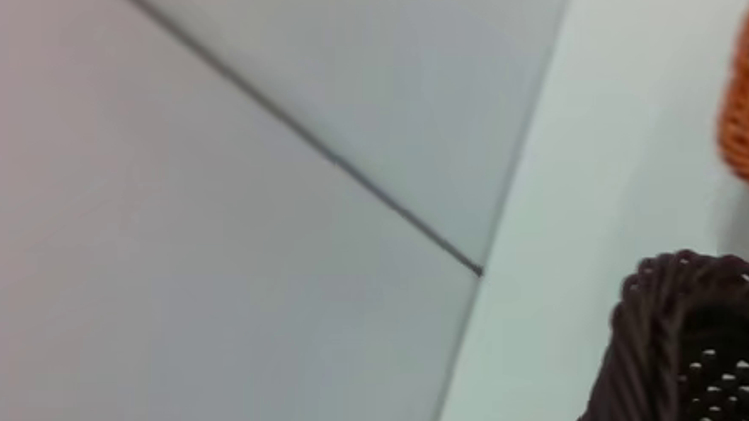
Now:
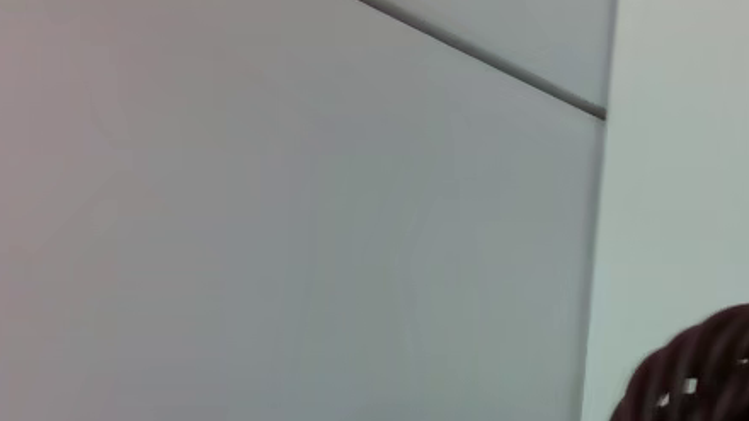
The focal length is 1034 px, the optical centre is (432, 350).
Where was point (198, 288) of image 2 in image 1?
[175, 340]
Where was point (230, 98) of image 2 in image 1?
[227, 210]
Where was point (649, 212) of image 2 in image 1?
[502, 351]
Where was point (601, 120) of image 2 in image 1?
[479, 276]
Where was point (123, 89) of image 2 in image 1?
[159, 192]
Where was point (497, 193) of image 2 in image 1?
[395, 314]
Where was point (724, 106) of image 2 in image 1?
[567, 288]
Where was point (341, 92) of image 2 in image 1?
[302, 221]
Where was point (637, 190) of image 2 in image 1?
[496, 333]
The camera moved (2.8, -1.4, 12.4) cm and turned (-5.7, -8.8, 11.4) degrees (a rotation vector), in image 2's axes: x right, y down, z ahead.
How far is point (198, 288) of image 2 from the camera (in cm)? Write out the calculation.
Same point in image 1: (175, 340)
Lens distortion: small
With the camera's turn undone = (175, 340) rotated by (5.7, 8.8, -11.4) degrees = (330, 273)
Parallax in x = 330 - 198 = 132 px
Pixels from centre = 330 - 432 = -102 px
Depth = (focal length × move right - pixels from centre × move ahead) / parallax = (1034 × 2.8 - (-102) × 12.4) / 132 = (2895.2 - (-1264.8)) / 132 = 4160 / 132 = 31.5 cm
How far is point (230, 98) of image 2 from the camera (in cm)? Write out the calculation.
Same point in image 1: (227, 210)
Lens distortion: small
With the camera's turn undone = (227, 210) rotated by (5.7, 8.8, -11.4) degrees = (352, 136)
Parallax in x = 352 - 230 = 122 px
Pixels from centre = 352 - 432 = -80 px
Depth = (focal length × move right - pixels from centre × move ahead) / parallax = (1034 × 2.8 - (-80) × 12.4) / 122 = (2895.2 - (-992)) / 122 = 3887.2 / 122 = 31.9 cm
